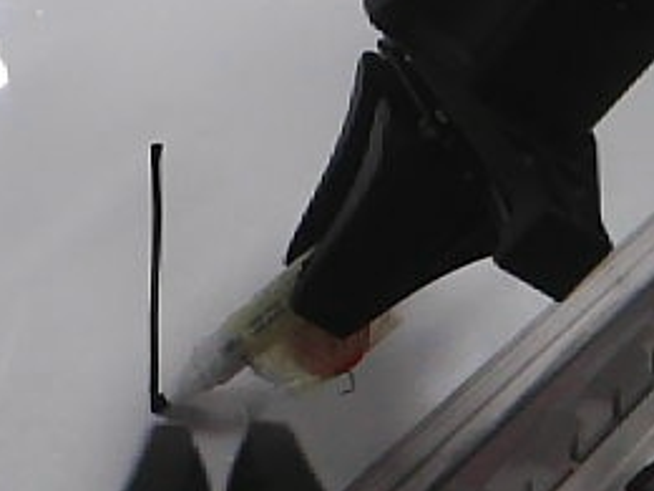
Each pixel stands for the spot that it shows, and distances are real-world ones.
> Point x=627, y=280 and point x=519, y=185: distance? Spell it out.
Twenty-two centimetres
> From point x=411, y=69, how far is point x=132, y=328? Spell it out.
Fourteen centimetres
> Find the depth of point x=627, y=280. Spell it out.
Fifty-one centimetres
> Camera distance of point x=411, y=69? Spell it out.
Thirty-five centimetres
> For the log: distance between point x=396, y=86 and point x=476, y=399? Spell it out.
Fifteen centimetres
